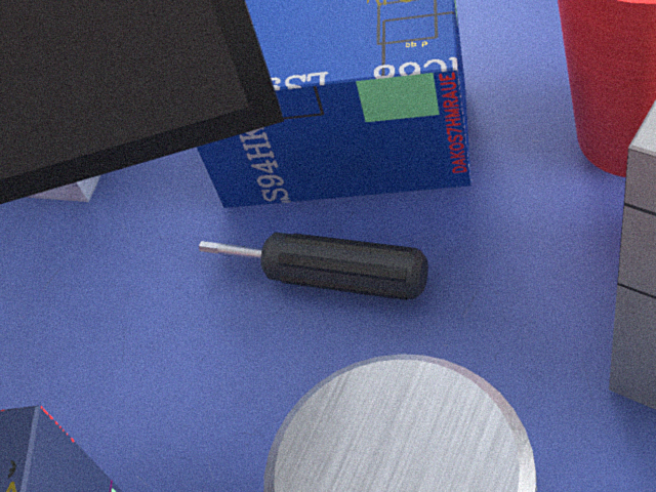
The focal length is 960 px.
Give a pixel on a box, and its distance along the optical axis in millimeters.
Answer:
(352, 104), 408 millimeters

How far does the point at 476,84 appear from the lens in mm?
486

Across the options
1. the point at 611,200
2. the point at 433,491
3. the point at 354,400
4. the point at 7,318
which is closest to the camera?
the point at 433,491

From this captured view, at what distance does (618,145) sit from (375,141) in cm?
10.5

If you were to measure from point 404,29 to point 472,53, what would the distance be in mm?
101

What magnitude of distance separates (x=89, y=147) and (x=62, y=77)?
0.029 meters

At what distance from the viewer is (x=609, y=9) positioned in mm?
350

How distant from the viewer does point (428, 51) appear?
39.7 cm

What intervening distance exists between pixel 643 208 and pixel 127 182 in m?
0.290

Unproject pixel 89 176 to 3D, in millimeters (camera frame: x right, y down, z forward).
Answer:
(-78, -23, 315)

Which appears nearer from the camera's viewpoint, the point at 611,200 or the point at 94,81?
the point at 94,81

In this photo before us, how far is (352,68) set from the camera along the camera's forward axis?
1.314 feet

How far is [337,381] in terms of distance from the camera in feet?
0.907

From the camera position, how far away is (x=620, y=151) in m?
0.419

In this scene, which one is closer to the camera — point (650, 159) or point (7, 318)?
point (650, 159)

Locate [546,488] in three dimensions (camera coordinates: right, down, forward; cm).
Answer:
(8.1, 9.0, 35.9)

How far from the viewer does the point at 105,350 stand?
17.12 inches

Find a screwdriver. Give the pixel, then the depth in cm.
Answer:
[336,263], 41.1 cm

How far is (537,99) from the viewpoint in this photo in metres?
0.472
